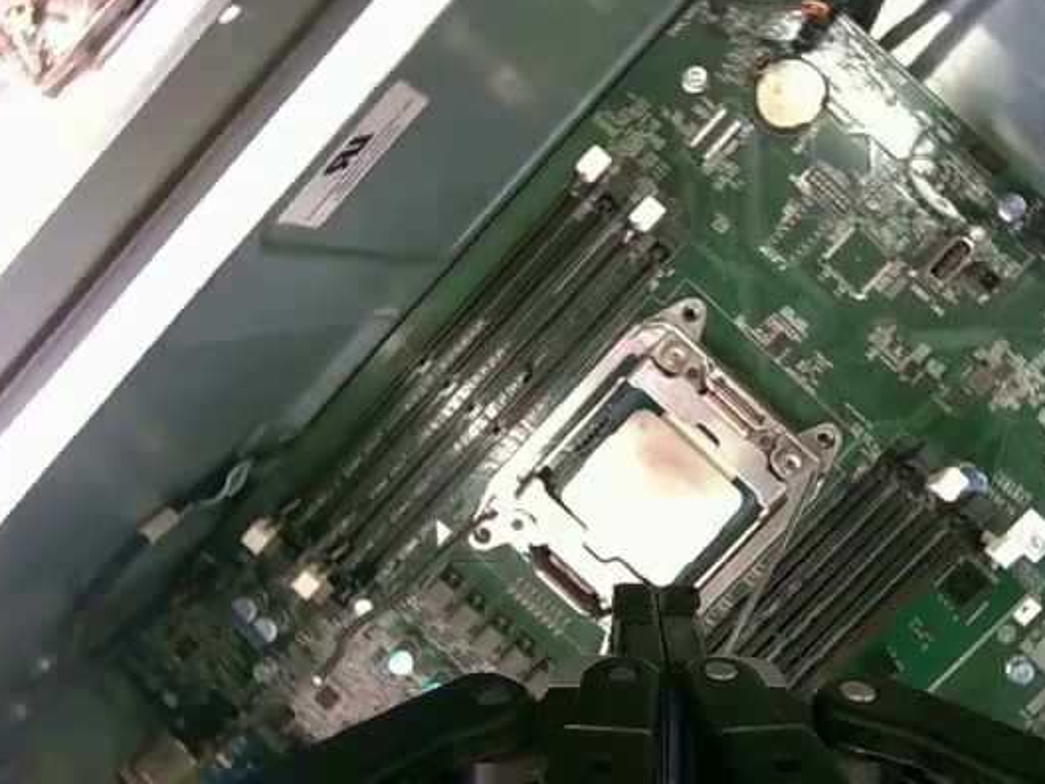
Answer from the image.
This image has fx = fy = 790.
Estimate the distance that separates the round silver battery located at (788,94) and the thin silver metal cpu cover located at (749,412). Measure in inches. 3.7 inches
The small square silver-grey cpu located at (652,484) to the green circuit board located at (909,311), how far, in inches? 3.6 inches
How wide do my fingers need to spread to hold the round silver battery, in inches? 0.8 inches
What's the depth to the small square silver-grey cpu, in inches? 9.1 inches
